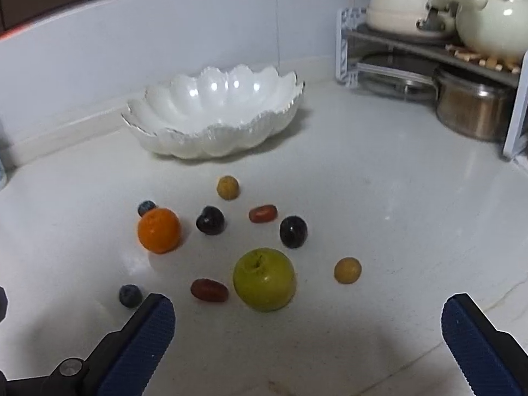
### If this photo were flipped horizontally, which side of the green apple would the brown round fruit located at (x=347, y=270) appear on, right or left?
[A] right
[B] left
B

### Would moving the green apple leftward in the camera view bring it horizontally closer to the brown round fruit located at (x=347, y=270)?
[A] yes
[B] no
B

